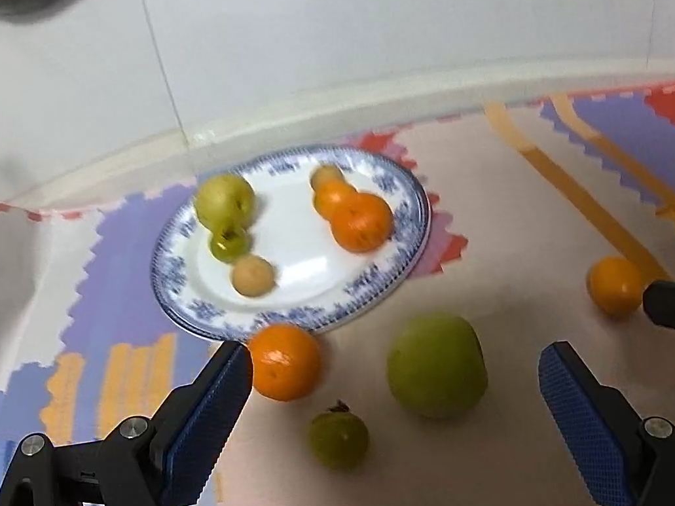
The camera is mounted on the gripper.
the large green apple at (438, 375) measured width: 0.043m
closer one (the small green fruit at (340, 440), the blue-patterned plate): The small green fruit
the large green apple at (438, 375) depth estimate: 0.162m
